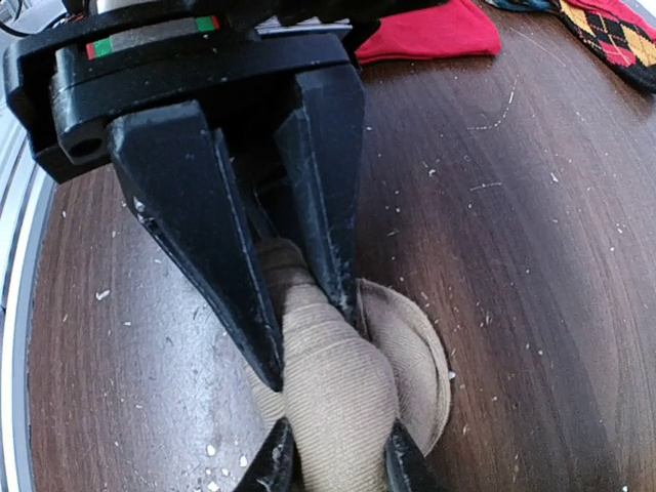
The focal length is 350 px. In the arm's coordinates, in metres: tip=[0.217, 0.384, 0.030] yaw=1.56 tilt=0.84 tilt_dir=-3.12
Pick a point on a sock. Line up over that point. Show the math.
Sock: pixel (454, 28)
Spot straight below the gripper: (338, 431)
Error right in the picture ≈ 0.084 m
Error up in the picture ≈ 0.229 m
Picture right, in the arm's axes = (cos(yaw), sin(yaw)) = (cos(1.56), sin(1.56)) = (0.011, 1.000)
Picture up, in the arm's axes = (-sin(yaw), cos(yaw)) = (-1.000, 0.011)
Move = error right × picture right + error up × picture up = 0.084 × (0.011, 1.000) + 0.229 × (-1.000, 0.011) = (-0.228, 0.087) m
New position = tip + move = (0.217, 0.384) + (-0.228, 0.087) = (-0.011, 0.471) m
Distance to move = √((-0.228)² + 0.087²) = 0.244 m
Already lined up (within 0.02 m)? 0.244 ≥ 0.02, so no
